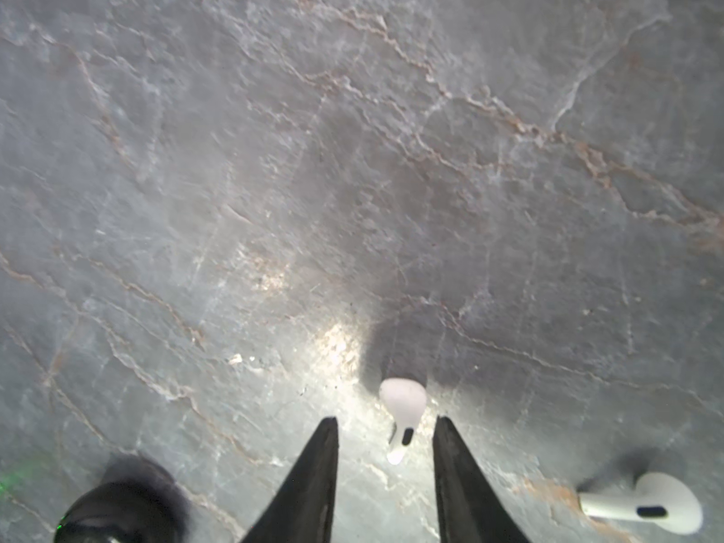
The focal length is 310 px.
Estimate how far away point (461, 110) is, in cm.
9.6
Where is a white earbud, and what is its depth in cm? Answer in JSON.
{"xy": [665, 504], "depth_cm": 9.3}
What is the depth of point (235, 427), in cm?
12.6
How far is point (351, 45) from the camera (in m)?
0.10
